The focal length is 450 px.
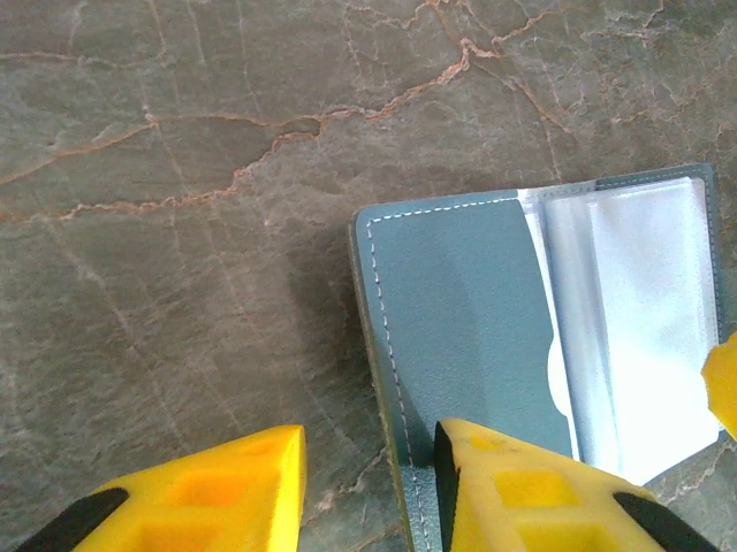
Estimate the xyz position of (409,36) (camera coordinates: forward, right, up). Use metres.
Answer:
(0.121, 0.013, 0.065)

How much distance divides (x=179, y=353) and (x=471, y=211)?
0.076 metres

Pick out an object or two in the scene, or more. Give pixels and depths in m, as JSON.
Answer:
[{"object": "grey marbled worktop", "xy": [172, 231], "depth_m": 0.093}]

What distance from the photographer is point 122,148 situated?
0.293 feet

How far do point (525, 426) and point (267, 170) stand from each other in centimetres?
9.2

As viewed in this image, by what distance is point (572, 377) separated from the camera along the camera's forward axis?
132mm

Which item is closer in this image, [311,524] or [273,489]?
[273,489]

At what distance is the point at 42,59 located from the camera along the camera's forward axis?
84 mm

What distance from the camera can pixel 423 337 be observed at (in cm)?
10.5

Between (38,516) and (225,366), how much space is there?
0.134 feet

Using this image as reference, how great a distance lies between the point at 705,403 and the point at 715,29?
156 mm

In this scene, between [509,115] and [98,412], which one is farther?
[509,115]

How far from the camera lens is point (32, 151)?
0.271 feet

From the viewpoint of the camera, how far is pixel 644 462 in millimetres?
148

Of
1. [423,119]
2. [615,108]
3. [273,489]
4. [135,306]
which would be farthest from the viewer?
[615,108]

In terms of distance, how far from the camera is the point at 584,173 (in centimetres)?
15.1

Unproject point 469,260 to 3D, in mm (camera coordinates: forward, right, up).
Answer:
(112, 26, 4)

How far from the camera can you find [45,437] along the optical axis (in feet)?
0.269
